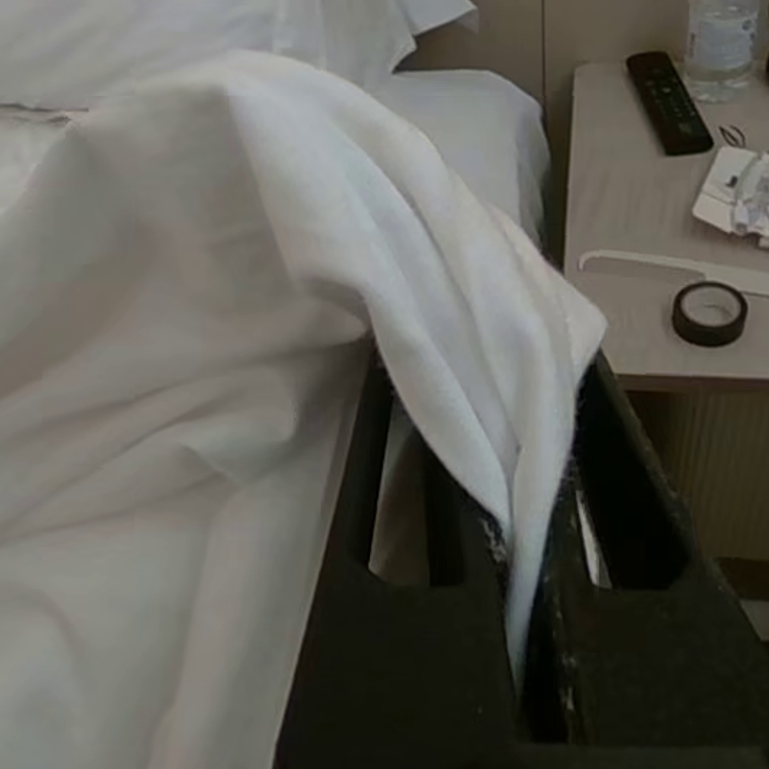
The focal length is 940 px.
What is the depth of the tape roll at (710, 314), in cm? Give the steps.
Physical size: about 6.0 cm
Edge pixels: (672, 314), (747, 314)
Size in the image = 747 - 672 = 75 px
Depth = focal length * physical size / size in the image = 940 * 6.0 / 75 = 75.2 cm
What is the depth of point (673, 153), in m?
0.910
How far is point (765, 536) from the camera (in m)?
1.041
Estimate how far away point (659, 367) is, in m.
0.718
